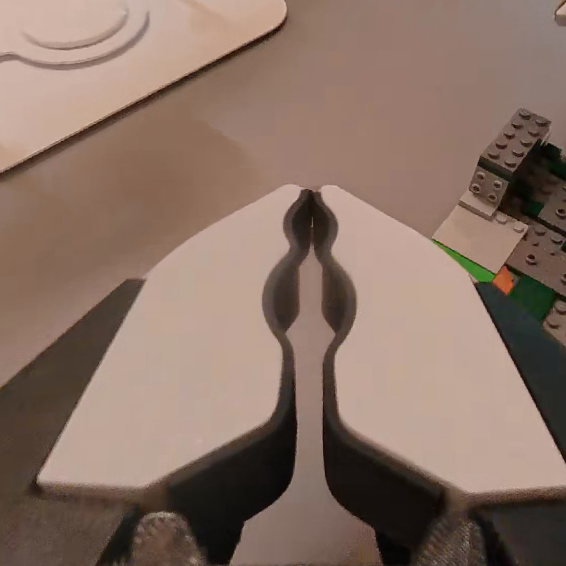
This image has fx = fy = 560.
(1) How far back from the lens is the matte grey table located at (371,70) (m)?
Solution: 0.313 meters
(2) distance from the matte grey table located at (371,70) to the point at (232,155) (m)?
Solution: 0.101 meters
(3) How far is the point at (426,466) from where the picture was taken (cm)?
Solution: 6.8 centimeters
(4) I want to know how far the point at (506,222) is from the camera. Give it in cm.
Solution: 24.5 centimeters
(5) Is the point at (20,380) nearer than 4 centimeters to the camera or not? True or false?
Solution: False
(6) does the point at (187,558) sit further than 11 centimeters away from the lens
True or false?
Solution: False
